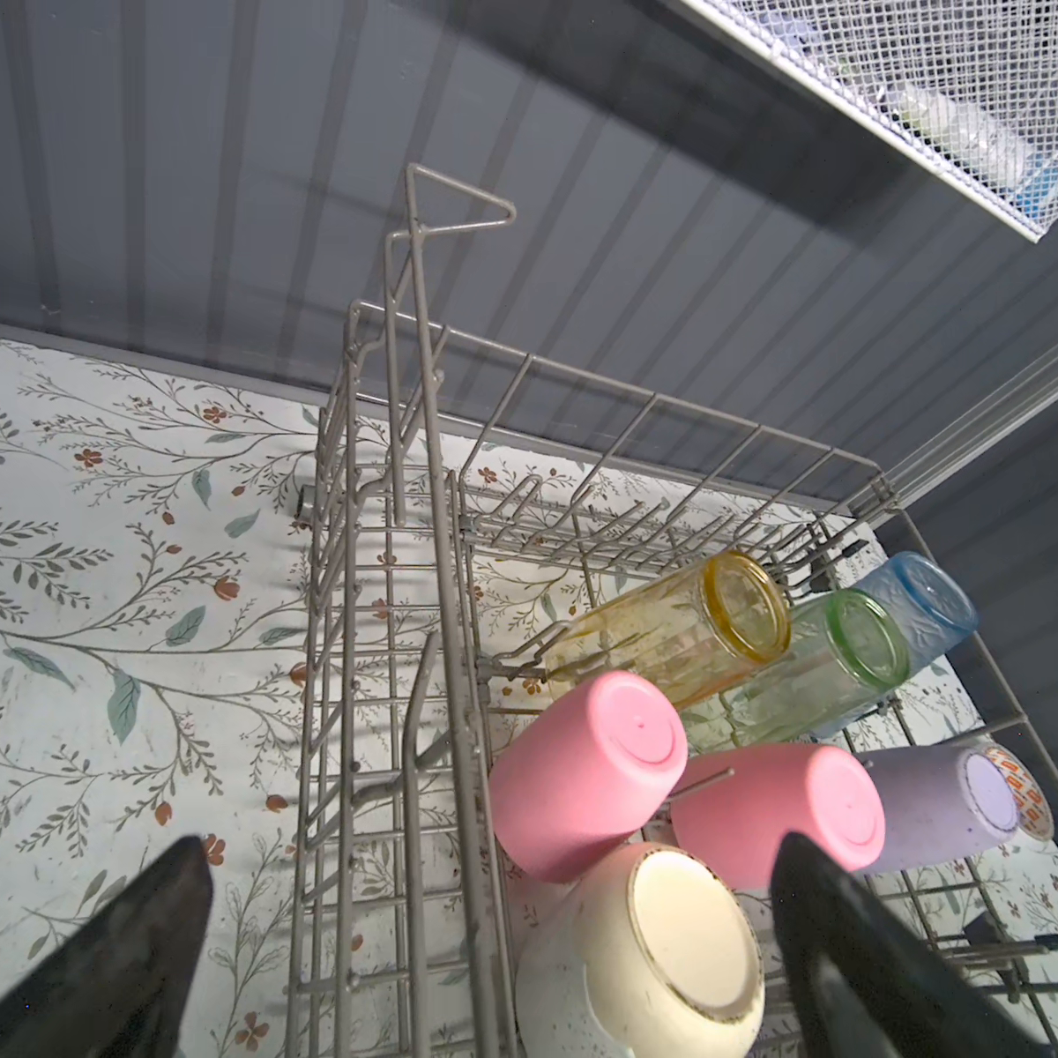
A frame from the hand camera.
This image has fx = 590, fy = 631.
To place a cup beside the pink cup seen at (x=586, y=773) on the side away from the lilac tumbler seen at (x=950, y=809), should it go right or left of the pink cup in the image?

left

Cutting away the image from the top down, is the pink cup gone before the cream mug?

yes

Imagine showing someone this image flipped left-to-right; which object would they see farther left, the cream mug or the lilac tumbler?

the lilac tumbler

If a gradient fades the image to black at its bottom edge, which of the cream mug or the pink cup would be dimmed more?

the cream mug

If the lilac tumbler is ranked as more distant from the camera than the cream mug, is that ranking wrong or correct?

correct

